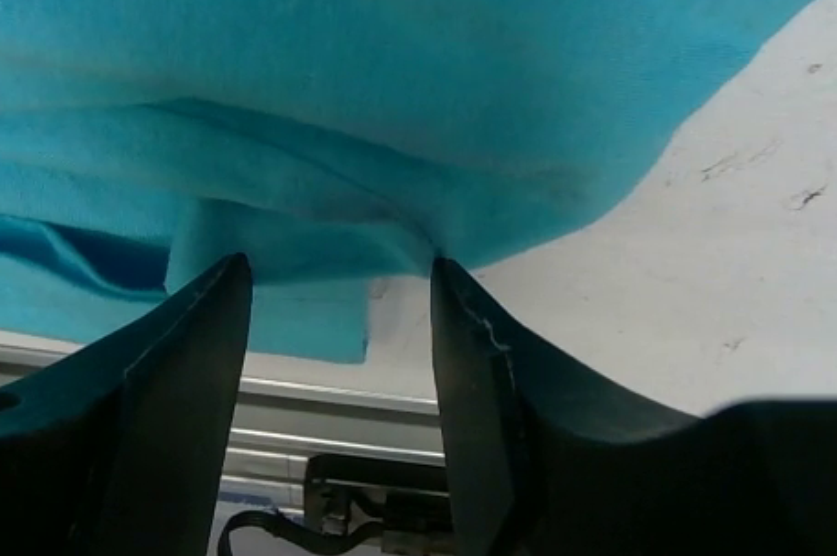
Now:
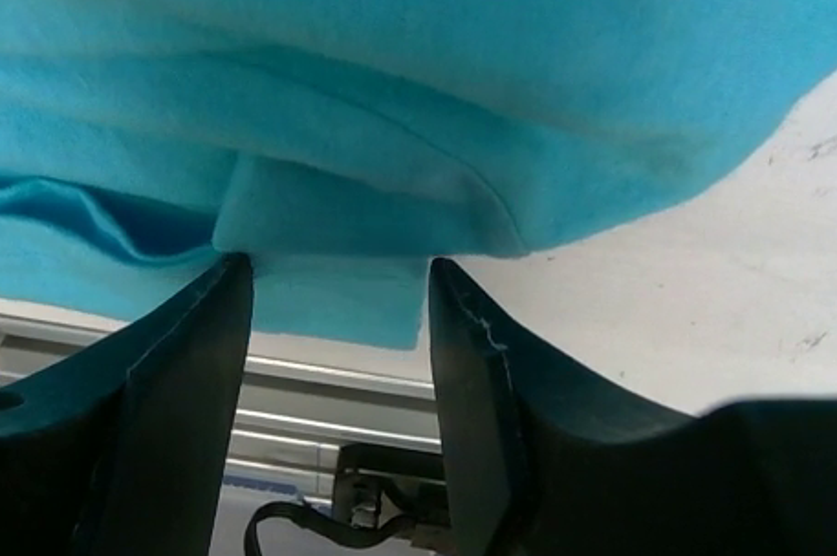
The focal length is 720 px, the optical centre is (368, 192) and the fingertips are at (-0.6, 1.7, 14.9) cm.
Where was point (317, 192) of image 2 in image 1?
[255, 225]
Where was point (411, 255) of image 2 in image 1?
[350, 278]
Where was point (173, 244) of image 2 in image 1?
[131, 274]
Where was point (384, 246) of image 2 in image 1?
[324, 271]
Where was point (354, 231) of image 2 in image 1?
[295, 258]
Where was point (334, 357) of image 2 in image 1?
[294, 373]
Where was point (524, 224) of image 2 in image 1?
[444, 249]
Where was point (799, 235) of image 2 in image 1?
[704, 248]
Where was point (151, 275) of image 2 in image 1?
[113, 302]
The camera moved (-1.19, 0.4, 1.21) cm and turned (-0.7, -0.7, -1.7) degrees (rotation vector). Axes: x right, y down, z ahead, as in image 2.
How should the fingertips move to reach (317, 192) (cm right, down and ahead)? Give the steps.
In image 1: (255, 225)
Lens distortion: small
Corrected for the turn = (255, 225) rotated by (0.7, 0.7, 1.7) degrees = (263, 213)
Shift in x = 263 - 317 = -54 px
Pixels from centre = 263 - 368 = -105 px
Depth = (focal length * move right - pixels from centre * move ahead) / shift = (720 * (-1.19) - (-105) * 1.21) / (-54) = (-856.8 - (-127.05)) / (-54) = -729.75 / (-54) = 13.5 cm
Right of the camera = (x - centre x) * depth / focal length = (317 - 368) * 13.5 / 720 = -1.0 cm
Down from the camera = (y - centre y) * depth / focal length = (192 - 192) * 13.5 / 720 = 0.0 cm
From the fingertips = (right, down, depth) - fingertips = (-1.0, 0.0, 13.5) - (-0.6, 1.7, 14.9) = (-0.4, -1.7, -1.4) cm
Between the fingers? no
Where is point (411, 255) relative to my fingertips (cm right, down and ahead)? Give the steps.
In image 1: (350, 278)
Lens distortion: small
Corrected for the turn = (350, 278) rotated by (0.7, 0.7, 1.7) degrees = (356, 269)
Shift in x = 356 - 411 = -55 px
Pixels from centre = 356 - 368 = -12 px
Depth = (focal length * move right - pixels from centre * move ahead) / shift = (720 * (-1.19) - (-12) * 1.21) / (-55) = (-856.8 - (-14.52)) / (-55) = -842.28 / (-55) = 15.3 cm
Right of the camera = (x - centre x) * depth / focal length = (411 - 368) * 15.3 / 720 = 0.9 cm
Down from the camera = (y - centre y) * depth / focal length = (255 - 192) * 15.3 / 720 = 1.3 cm
From the fingertips = (right, down, depth) - fingertips = (0.9, 1.3, 15.3) - (-0.6, 1.7, 14.9) = (1.5, -0.4, 0.4) cm
Between the fingers? yes
